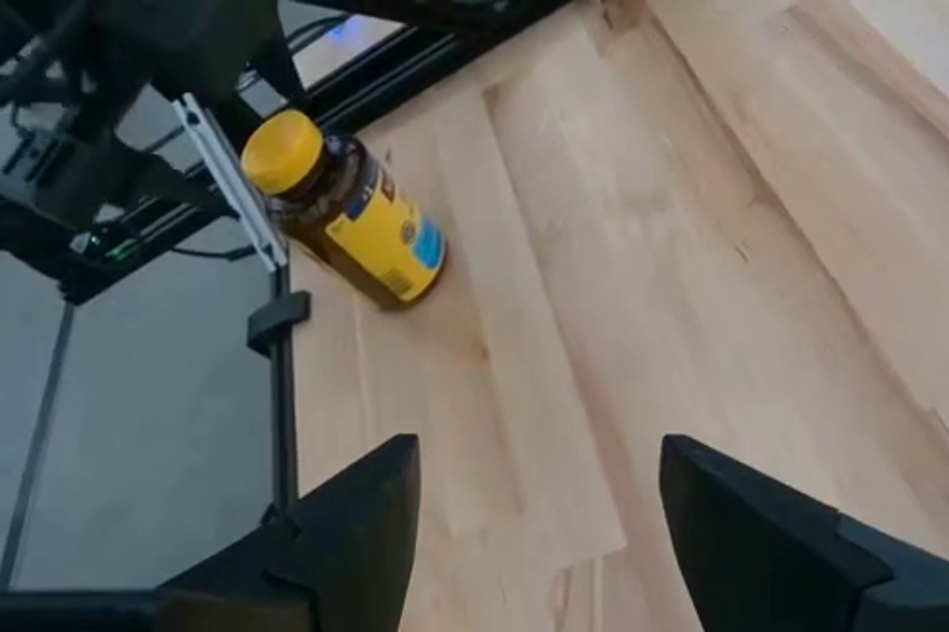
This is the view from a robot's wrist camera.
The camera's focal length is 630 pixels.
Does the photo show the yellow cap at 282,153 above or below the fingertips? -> above
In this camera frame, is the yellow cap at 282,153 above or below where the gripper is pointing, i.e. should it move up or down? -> up
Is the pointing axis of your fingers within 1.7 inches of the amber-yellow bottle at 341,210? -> nope
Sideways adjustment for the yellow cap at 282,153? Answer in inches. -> left by 4.8 inches
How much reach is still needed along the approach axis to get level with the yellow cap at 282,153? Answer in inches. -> 10.1 inches
